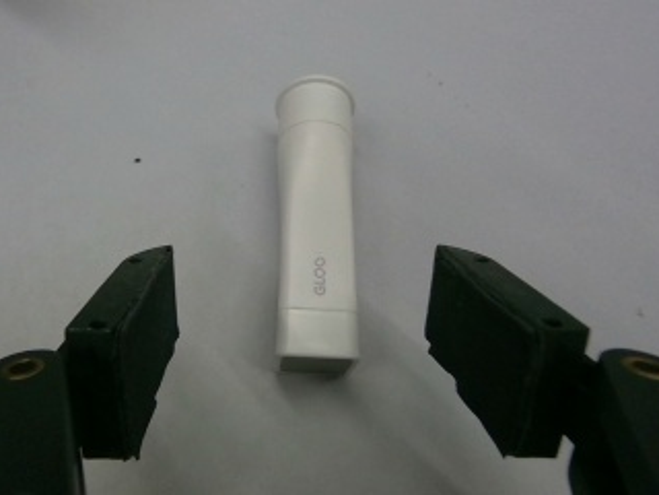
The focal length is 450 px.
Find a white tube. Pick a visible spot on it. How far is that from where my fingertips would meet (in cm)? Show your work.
Where the fingertips would meet: pixel (300, 273), depth ~ 11.2 cm
White tube: pixel (318, 341), depth ~ 10.6 cm
Forward = object depth - fingertip depth = 10.6 - 11.2 = -0.6 cm
Right of the fingertips ~ 0.4 cm
Down from the fingertips ~ 1.6 cm
Total distance = sqrt(forward**2 + right**2 + down**2) = sqrt((-0.6)**2 + 0.4**2 + 1.6**2) = 1.8 cm
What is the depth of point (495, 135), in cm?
16.2
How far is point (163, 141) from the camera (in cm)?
16.2
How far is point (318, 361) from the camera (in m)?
0.11
